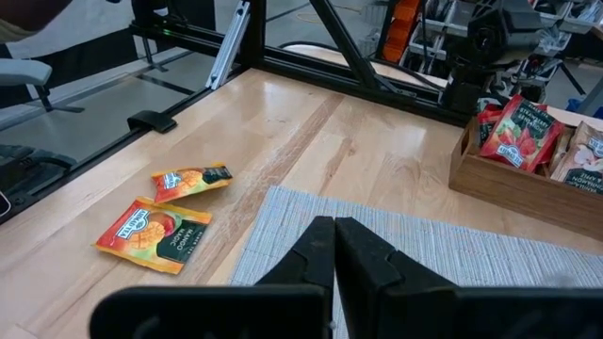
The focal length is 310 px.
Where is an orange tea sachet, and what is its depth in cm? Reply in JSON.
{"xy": [154, 235], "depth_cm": 25.9}
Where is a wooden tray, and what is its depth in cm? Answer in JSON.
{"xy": [522, 191], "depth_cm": 32.2}
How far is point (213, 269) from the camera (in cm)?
24.7
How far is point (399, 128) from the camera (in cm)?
45.2
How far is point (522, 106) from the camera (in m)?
0.32
